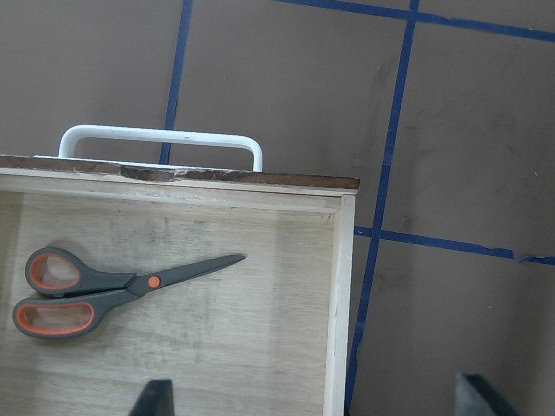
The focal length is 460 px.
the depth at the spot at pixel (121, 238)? That's 41.3 cm.
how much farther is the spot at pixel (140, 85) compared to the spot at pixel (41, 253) The spot at pixel (140, 85) is farther by 11.2 cm.
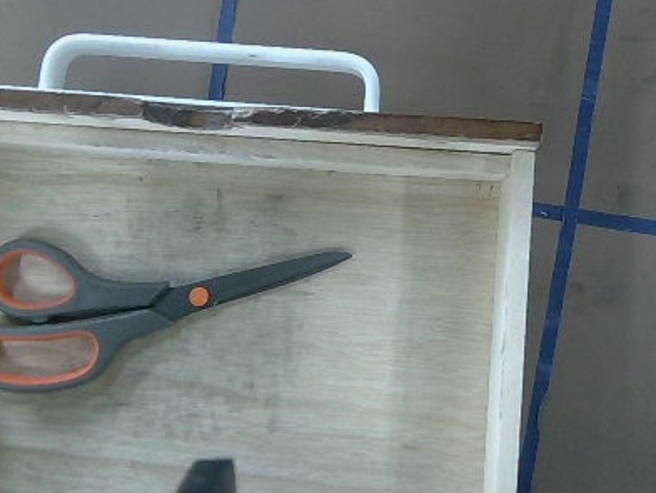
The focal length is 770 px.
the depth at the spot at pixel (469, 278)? That's 40.5 cm.
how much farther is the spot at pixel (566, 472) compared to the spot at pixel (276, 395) The spot at pixel (566, 472) is farther by 10.6 cm.
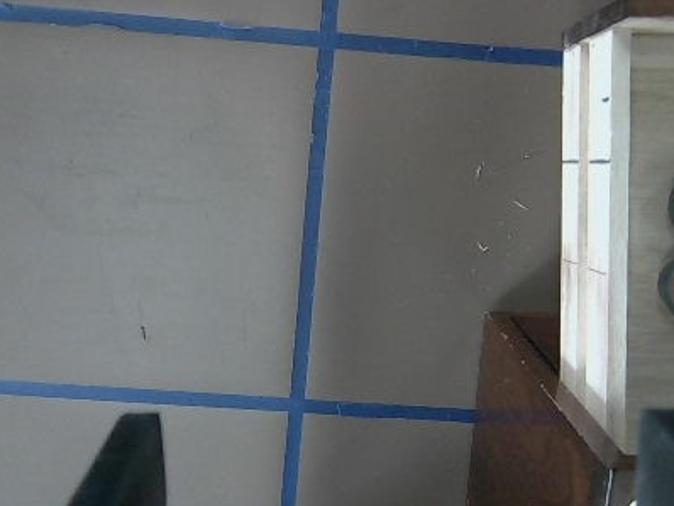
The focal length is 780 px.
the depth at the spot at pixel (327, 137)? That's 48.9 cm.
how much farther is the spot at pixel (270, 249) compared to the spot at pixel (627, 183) The spot at pixel (270, 249) is farther by 11.8 cm.
